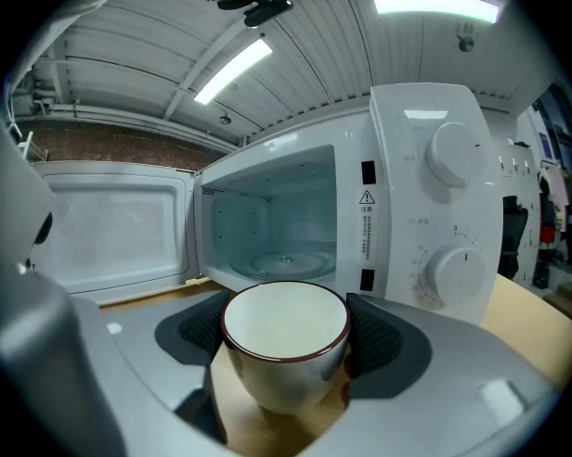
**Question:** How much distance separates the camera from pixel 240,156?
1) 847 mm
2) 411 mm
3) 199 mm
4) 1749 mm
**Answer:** 3

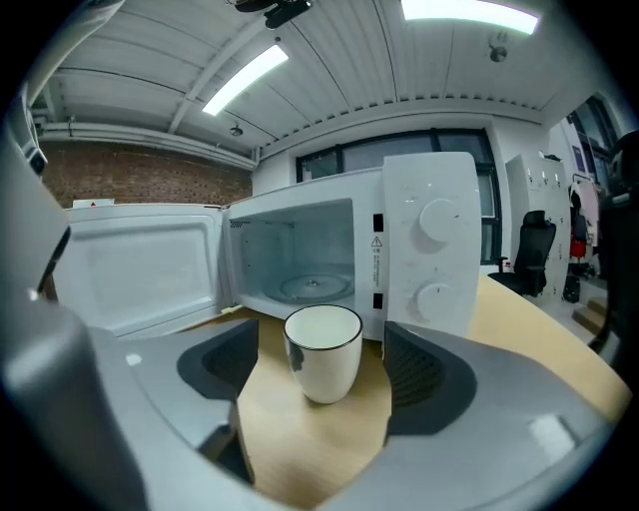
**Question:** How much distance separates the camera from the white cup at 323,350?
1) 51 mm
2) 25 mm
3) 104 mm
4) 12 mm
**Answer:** 3

